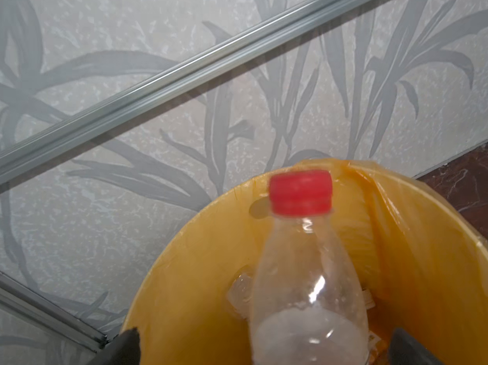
How far must the fingertips go to be at the bin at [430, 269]?
That's about 0.186m.

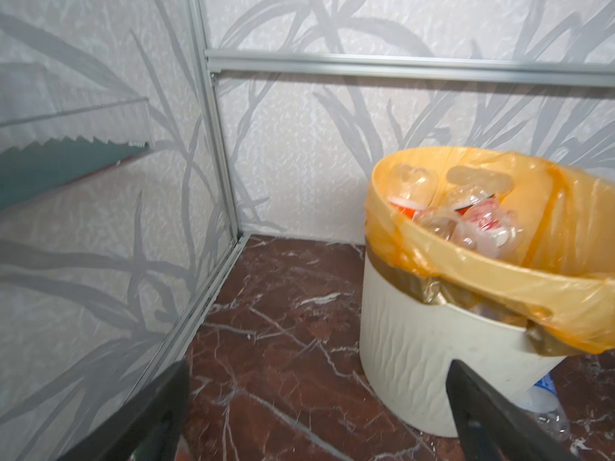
How far must the fingertips go to be at the labelled bottle at [539, 404]?
That's about 0.427m.

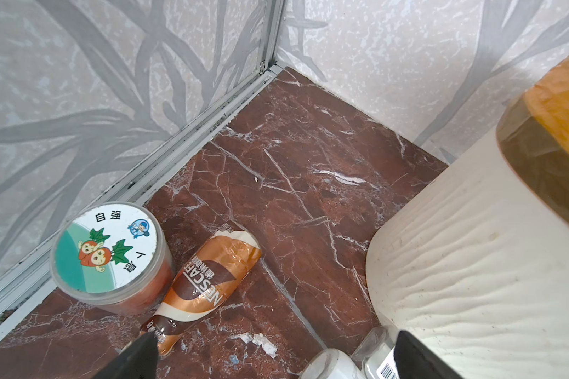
How far must the fingertips go to be at the illustrated round lid?
That's about 0.177m.

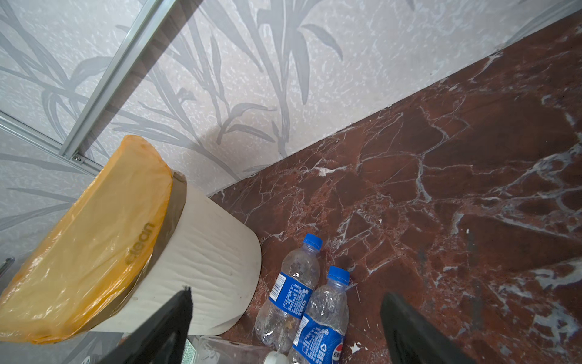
How far must the fingertips go to be at the labelled bottle at [279, 315]?
That's about 0.228m.

